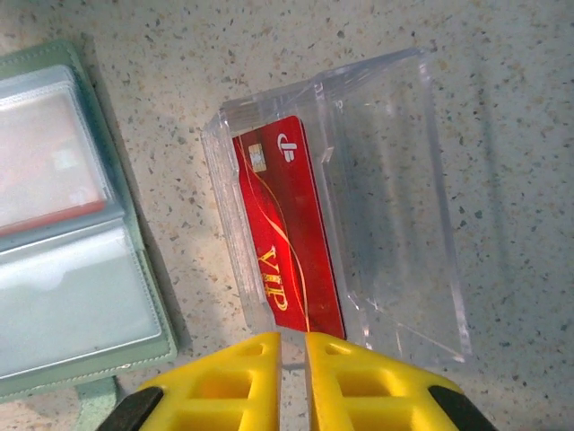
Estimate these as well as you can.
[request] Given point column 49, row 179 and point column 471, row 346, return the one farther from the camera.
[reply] point column 471, row 346
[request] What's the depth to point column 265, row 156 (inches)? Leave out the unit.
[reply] 5.4
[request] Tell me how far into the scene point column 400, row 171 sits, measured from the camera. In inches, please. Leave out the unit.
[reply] 6.7
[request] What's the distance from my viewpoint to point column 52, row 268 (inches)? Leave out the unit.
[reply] 6.7
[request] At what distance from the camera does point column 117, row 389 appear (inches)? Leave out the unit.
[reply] 7.3
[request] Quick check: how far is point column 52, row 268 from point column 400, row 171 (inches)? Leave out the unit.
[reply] 6.9
